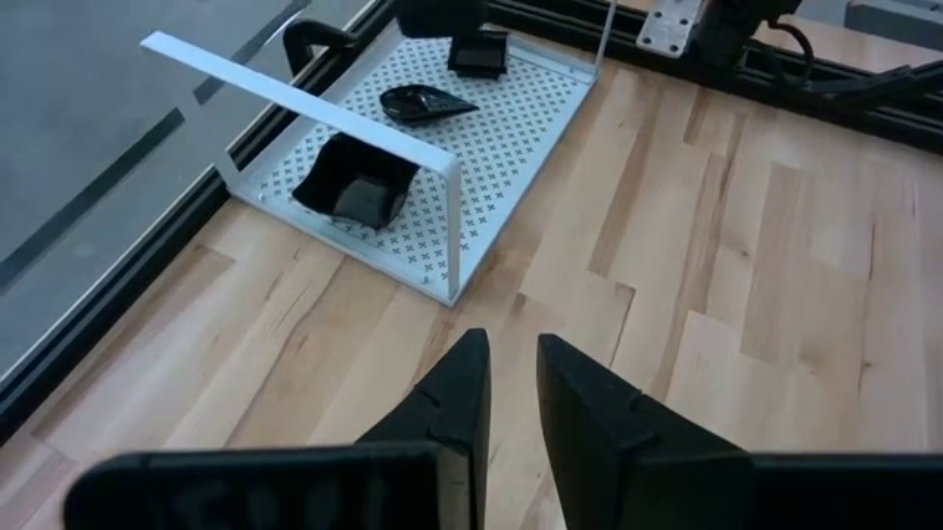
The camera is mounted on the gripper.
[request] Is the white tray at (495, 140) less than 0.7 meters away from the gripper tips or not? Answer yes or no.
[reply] Yes
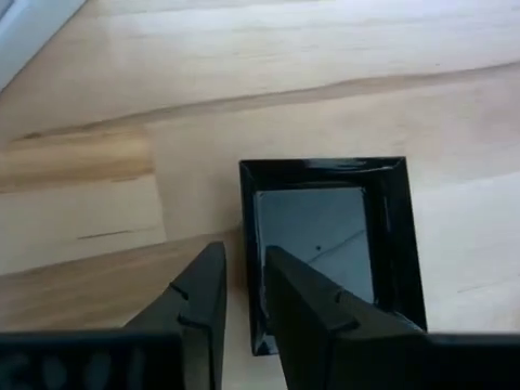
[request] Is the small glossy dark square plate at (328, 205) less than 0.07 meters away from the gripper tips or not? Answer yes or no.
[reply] Yes
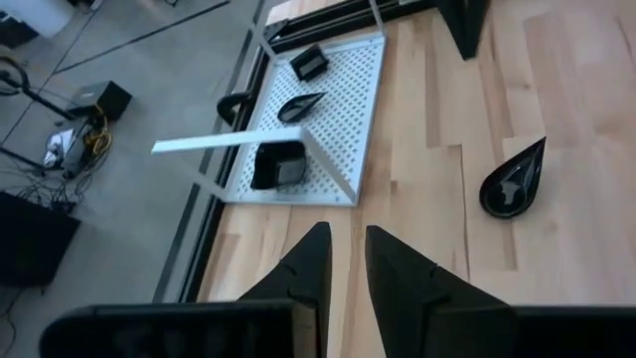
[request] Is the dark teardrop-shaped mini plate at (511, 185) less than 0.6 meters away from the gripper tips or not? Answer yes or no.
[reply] Yes
